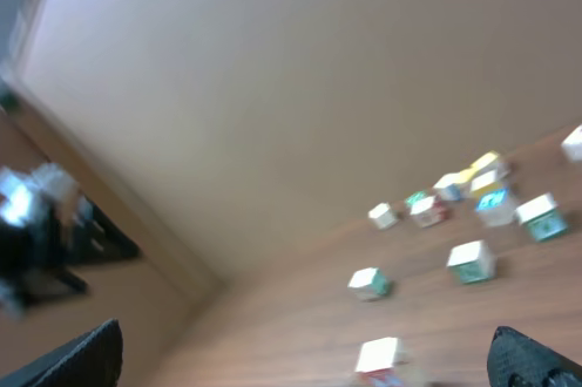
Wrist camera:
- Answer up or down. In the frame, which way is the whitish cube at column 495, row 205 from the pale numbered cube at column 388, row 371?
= up
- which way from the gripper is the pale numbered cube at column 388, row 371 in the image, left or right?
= right
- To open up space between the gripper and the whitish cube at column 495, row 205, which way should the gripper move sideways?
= left
